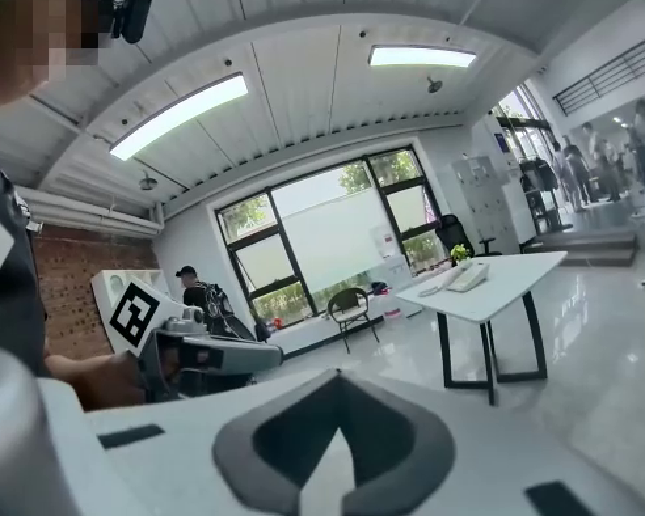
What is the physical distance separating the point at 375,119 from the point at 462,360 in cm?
336.7

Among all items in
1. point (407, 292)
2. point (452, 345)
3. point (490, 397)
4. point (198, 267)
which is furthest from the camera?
point (198, 267)

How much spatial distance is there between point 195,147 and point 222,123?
440 millimetres

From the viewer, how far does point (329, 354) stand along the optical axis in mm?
2414

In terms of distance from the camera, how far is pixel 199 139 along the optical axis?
6.254 ft

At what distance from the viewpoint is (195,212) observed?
2822mm

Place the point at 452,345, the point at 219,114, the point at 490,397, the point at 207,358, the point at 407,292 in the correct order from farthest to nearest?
the point at 219,114 → the point at 452,345 → the point at 407,292 → the point at 490,397 → the point at 207,358

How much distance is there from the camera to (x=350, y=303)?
2663mm

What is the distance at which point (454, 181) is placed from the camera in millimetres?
2528

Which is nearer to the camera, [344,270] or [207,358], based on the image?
[207,358]

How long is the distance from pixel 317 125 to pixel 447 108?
2384 mm

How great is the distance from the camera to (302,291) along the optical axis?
3100 mm

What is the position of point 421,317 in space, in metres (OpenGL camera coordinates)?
(1.298, -0.781, -2.333)

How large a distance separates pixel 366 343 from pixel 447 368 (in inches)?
53.87

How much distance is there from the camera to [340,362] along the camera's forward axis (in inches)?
83.11

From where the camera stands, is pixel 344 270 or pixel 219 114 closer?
pixel 219 114

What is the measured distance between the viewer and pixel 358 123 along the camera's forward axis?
107.93 inches

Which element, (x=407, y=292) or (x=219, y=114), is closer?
(x=407, y=292)

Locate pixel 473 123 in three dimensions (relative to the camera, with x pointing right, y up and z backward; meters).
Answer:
(2.768, 2.644, -2.770)

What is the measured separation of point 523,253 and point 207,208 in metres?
5.062

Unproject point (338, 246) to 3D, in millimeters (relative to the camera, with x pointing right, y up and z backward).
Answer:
(256, 179, -3138)

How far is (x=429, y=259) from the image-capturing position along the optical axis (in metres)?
3.185

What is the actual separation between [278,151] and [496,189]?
3.441 meters
